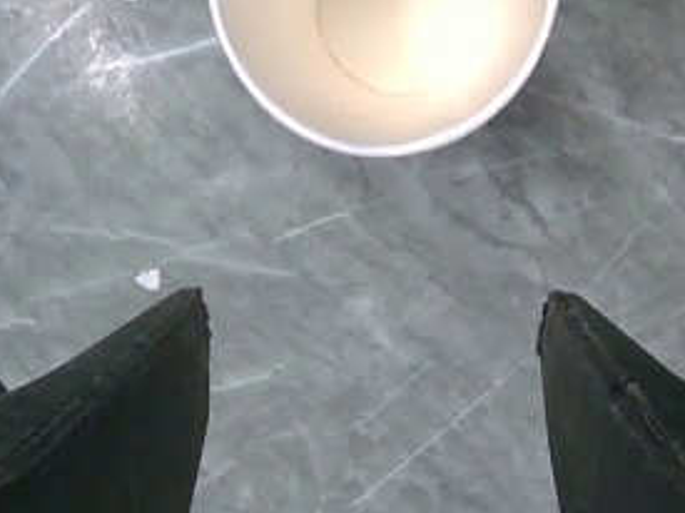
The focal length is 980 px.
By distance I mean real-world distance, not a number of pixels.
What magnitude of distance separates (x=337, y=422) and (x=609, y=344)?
27.0cm

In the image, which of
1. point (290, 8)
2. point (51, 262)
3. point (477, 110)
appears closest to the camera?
point (477, 110)

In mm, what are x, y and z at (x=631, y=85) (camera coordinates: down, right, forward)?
(-61, 104, 344)

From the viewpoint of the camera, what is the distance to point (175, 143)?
36.7 cm

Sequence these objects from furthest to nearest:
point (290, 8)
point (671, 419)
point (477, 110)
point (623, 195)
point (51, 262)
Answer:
point (51, 262), point (623, 195), point (290, 8), point (477, 110), point (671, 419)

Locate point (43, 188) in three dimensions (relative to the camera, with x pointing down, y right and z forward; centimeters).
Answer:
(-2.6, -11.2, 37.5)

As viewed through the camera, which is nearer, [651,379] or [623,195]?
[651,379]

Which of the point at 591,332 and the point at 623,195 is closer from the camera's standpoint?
the point at 591,332

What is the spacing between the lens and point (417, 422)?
37.6 centimetres

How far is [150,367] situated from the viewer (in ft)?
0.392

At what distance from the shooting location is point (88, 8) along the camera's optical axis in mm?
361

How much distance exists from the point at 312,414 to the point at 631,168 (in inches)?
5.94

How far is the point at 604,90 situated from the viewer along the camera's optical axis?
1.134 ft

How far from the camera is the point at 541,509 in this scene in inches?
14.82

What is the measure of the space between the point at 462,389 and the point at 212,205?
11.6 centimetres

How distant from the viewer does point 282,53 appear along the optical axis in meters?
0.292

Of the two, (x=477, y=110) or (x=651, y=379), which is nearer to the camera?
(x=651, y=379)

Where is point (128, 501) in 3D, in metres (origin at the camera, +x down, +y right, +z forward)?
(0.027, -0.023, 0.112)

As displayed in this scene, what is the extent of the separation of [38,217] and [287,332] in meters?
0.104

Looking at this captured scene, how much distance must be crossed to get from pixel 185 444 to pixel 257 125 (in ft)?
0.772

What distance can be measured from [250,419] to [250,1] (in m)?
0.173

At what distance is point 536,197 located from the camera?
0.355 m

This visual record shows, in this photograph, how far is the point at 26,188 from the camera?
0.376m
